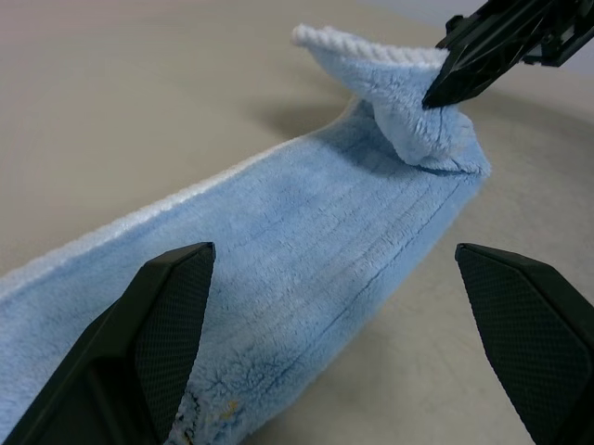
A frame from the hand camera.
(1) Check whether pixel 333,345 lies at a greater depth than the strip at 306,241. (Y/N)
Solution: N
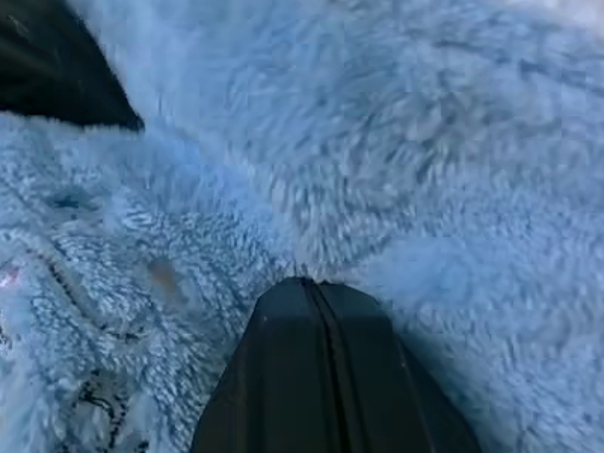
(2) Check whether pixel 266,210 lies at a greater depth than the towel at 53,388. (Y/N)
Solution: Y
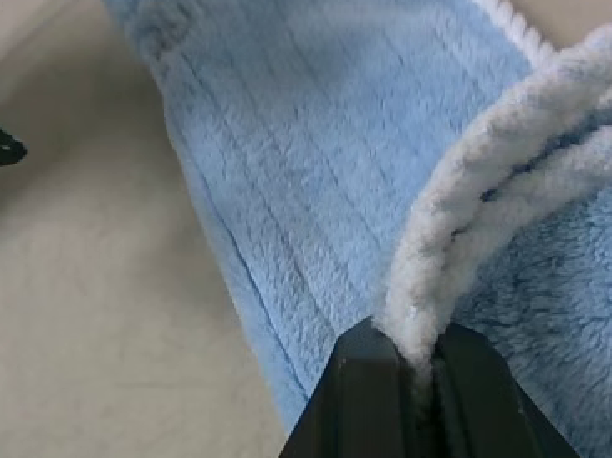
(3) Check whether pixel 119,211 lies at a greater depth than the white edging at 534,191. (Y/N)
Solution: Y
